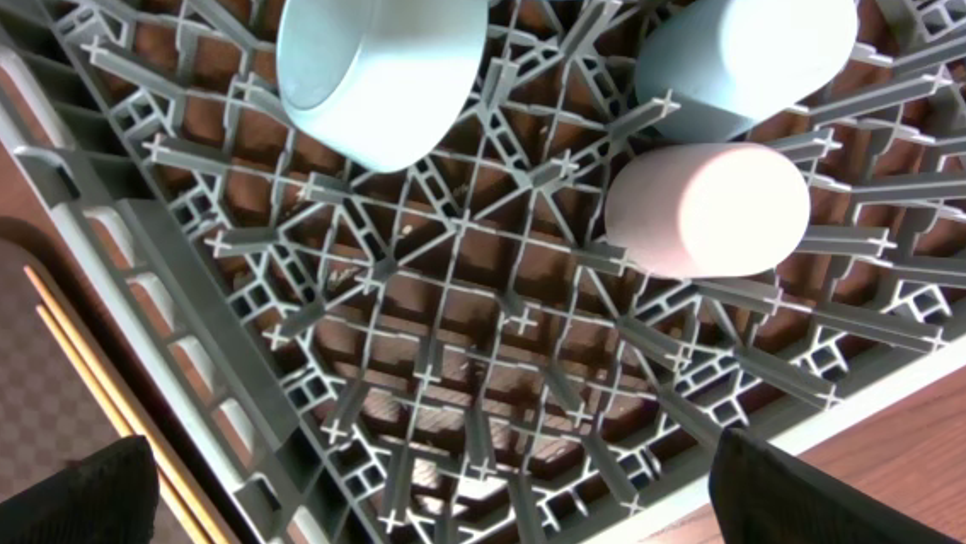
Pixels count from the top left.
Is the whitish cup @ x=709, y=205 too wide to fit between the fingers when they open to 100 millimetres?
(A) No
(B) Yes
A
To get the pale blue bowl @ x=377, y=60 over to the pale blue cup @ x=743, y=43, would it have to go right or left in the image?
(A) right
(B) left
A
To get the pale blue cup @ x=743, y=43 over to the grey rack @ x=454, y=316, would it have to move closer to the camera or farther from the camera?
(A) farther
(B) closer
A
